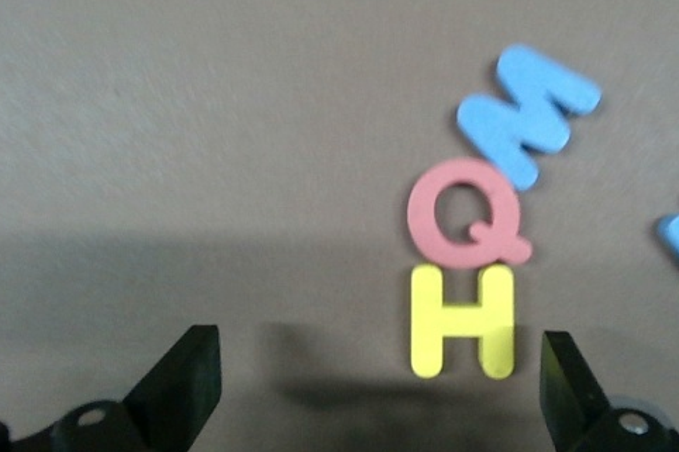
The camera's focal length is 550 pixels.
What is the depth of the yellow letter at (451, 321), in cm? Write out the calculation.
True size ≈ 2.9 cm
Opposite edges: (412, 321), (513, 321)
Size in the image = 513 - 412 = 101 px
Distance = focal length * true size / size in the image = 550 * 2.9 / 101 = 15.8 cm
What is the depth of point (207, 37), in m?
0.17
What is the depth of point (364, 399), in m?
0.16
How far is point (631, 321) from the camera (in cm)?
16.1
